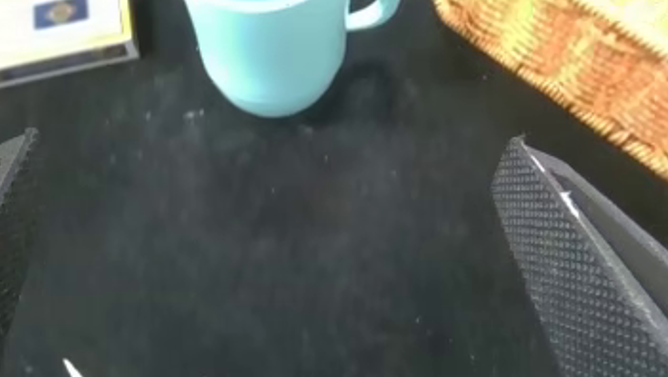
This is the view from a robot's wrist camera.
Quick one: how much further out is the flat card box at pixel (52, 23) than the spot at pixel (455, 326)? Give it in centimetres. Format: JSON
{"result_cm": 5.0}
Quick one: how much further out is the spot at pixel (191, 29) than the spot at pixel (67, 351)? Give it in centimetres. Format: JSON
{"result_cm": 8.5}
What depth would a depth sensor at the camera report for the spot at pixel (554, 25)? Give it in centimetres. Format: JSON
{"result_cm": 30.9}
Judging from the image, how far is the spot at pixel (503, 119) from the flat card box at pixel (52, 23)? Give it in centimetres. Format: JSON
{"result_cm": 25.6}
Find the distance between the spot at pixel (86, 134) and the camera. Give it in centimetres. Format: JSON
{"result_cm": 32.5}
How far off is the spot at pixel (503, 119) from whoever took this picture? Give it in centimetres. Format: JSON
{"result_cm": 33.6}
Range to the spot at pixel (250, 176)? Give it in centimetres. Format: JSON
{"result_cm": 31.8}
